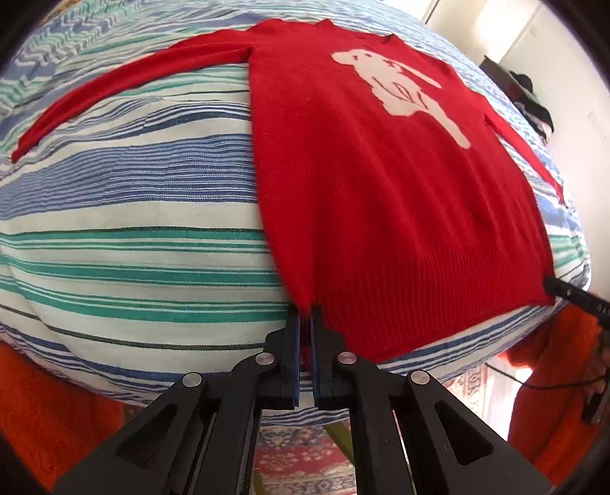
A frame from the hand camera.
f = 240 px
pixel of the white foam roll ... Not visible
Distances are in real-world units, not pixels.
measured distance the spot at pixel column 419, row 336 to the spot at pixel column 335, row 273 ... 2.1 inches
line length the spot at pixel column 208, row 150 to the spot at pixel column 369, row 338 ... 5.0 inches
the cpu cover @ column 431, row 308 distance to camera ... Not in this picture
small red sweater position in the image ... column 362, row 171
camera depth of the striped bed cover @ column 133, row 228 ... 3.5 inches
